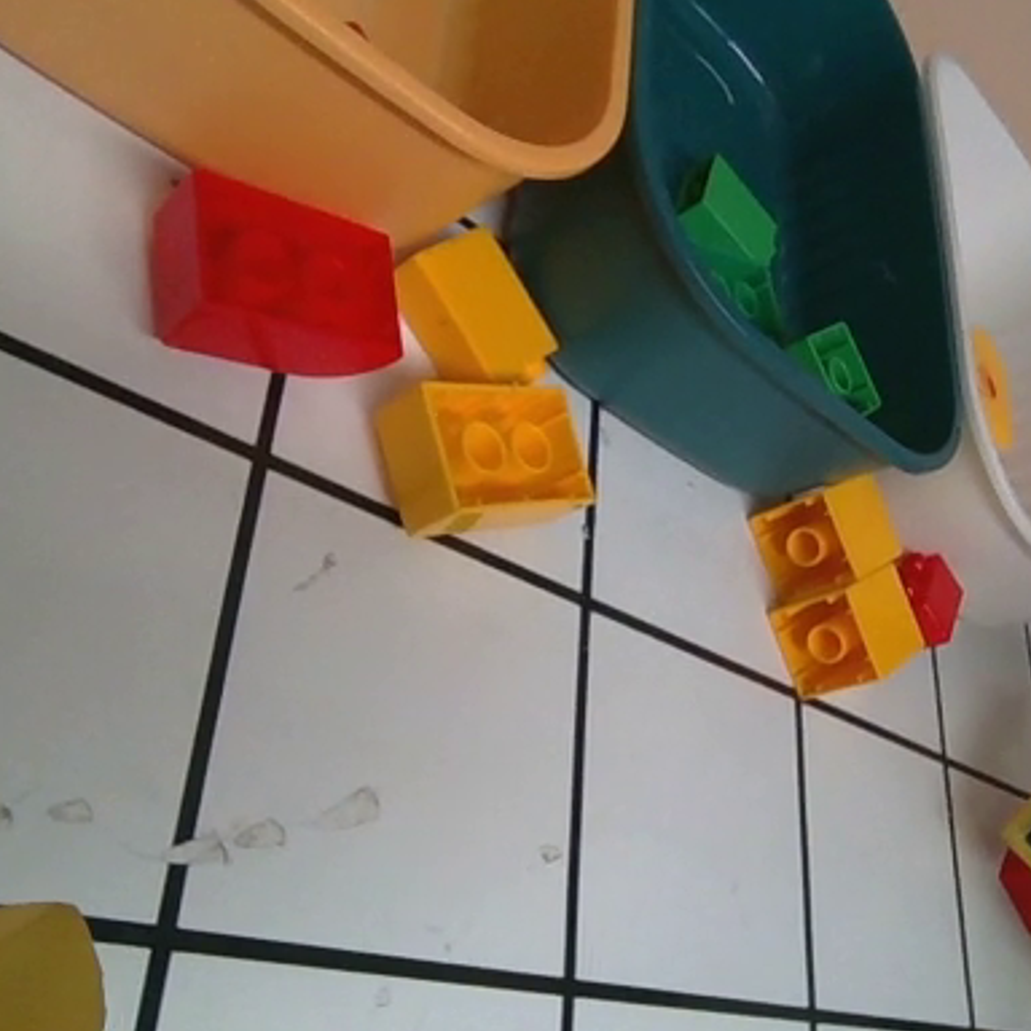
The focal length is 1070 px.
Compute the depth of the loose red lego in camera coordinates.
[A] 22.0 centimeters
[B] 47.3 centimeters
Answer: A
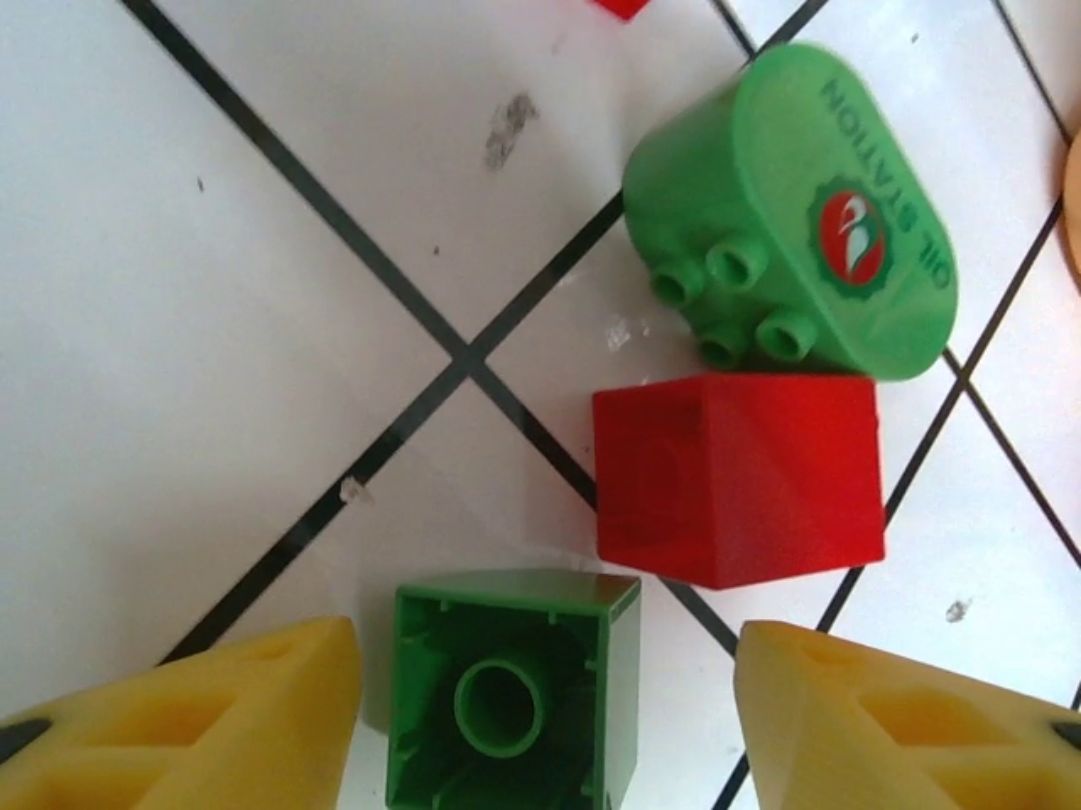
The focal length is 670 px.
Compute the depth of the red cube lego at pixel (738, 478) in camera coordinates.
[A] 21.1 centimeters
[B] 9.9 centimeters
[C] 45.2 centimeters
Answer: B
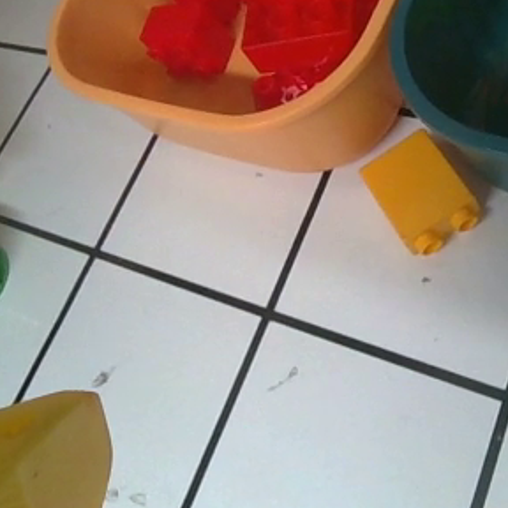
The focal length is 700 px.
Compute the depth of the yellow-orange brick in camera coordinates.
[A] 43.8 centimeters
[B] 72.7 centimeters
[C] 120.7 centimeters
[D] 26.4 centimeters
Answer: D
